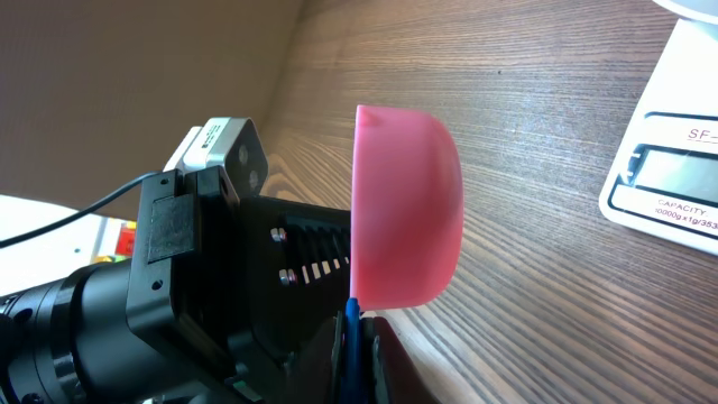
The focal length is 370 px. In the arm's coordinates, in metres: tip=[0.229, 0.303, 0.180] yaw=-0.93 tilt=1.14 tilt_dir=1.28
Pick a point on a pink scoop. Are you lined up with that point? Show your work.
Pink scoop: at (407, 191)
Going straight down, the gripper lands at: (624, 343)
Error right in the picture ~ 0.010 m, after correcting for the viewing angle (in raw pixels, the point is left of the landing spot)
Error up in the picture ~ 0.041 m
Picture right, in the arm's axes = (cos(yaw), sin(yaw)) = (cos(-0.93), sin(-0.93)) = (0.598, -0.802)
Picture up, in the arm's axes = (-sin(yaw), cos(yaw)) = (0.802, 0.598)
Move = error right * picture right + error up * picture up = 0.010 * (0.598, -0.802) + 0.041 * (0.802, 0.598) = (0.039, 0.016) m
Target = tip + move = (0.229, 0.303) + (0.039, 0.016) = (0.268, 0.319) m
Distance to move = sqrt(0.039**2 + 0.016**2) = 0.042 m
Lined up (within 0.02 m)? 0.042 >= 0.02, so no
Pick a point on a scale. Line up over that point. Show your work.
Scale: at (659, 194)
Going straight down, the gripper lands at: (624, 343)
Error right in the picture ~ 0.039 m
Error up in the picture ~ 0.072 m
Picture right, in the arm's axes = (cos(yaw), sin(yaw)) = (cos(-0.93), sin(-0.93)) = (0.598, -0.802)
Picture up, in the arm's axes = (-sin(yaw), cos(yaw)) = (0.802, 0.598)
Move = error right * picture right + error up * picture up = 0.039 * (0.598, -0.802) + 0.072 * (0.802, 0.598) = (0.081, 0.012) m
Target = tip + move = (0.229, 0.303) + (0.081, 0.012) = (0.310, 0.315) m
Distance to move = sqrt(0.081**2 + 0.012**2) = 0.082 m
Lined up before the move (within 0.02 m)? 0.082 >= 0.02, so no
